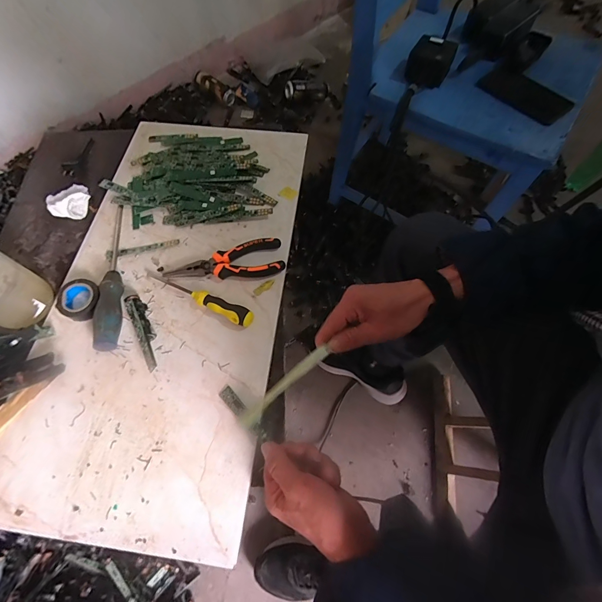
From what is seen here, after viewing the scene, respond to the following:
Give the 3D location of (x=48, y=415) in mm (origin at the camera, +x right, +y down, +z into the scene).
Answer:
(-279, 126, 359)

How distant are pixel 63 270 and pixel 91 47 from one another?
0.881 m

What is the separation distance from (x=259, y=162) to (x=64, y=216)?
0.303m

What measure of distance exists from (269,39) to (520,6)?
847 mm

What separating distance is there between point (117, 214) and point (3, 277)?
169 mm

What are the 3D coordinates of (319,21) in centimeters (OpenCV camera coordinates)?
(6.5, -100.4, 116.9)

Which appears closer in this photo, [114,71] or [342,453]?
[342,453]

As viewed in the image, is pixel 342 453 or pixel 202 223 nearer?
pixel 202 223

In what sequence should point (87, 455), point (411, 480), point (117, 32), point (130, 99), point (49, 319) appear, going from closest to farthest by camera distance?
point (87, 455)
point (49, 319)
point (411, 480)
point (117, 32)
point (130, 99)

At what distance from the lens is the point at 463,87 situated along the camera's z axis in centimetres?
58.0

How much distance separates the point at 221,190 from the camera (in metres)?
0.489

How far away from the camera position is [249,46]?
3.683 ft

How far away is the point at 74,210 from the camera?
1.576ft

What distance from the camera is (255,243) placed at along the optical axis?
0.443 meters

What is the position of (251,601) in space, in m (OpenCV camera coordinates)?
(-0.096, 0.580, 0.628)

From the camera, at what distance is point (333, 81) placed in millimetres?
1136

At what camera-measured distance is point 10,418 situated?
0.354 meters

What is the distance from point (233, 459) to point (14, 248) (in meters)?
0.435

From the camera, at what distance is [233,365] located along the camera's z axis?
38.6 cm

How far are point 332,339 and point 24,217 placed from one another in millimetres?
497

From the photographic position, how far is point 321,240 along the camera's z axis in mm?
889

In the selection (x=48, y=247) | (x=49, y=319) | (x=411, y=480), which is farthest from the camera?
(x=411, y=480)
